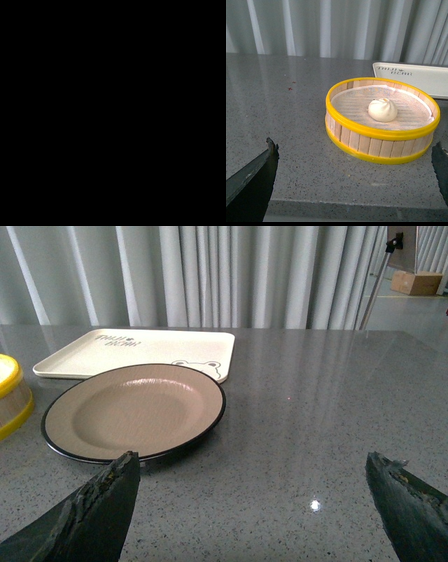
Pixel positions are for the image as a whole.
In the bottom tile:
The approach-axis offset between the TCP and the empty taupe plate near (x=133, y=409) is 0.25 m.
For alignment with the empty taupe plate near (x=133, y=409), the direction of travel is left.
